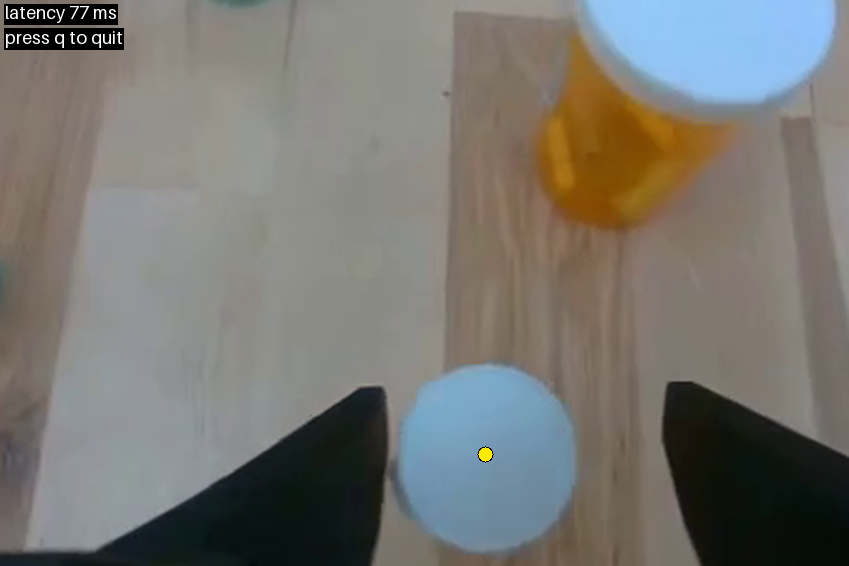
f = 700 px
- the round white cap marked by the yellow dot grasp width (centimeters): 2.5
